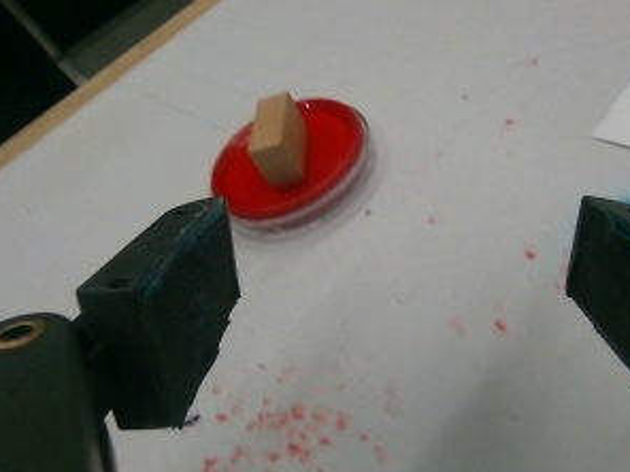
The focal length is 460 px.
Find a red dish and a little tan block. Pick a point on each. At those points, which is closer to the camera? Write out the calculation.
Red dish: pixel (333, 160), depth: about 19.8 cm
Little tan block: pixel (279, 139), depth: about 17.8 cm
Comparison: 17.8 < 19.8
Closer: little tan block
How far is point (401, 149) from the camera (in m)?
0.21
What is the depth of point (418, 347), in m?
0.15
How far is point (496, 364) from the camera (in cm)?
14.1
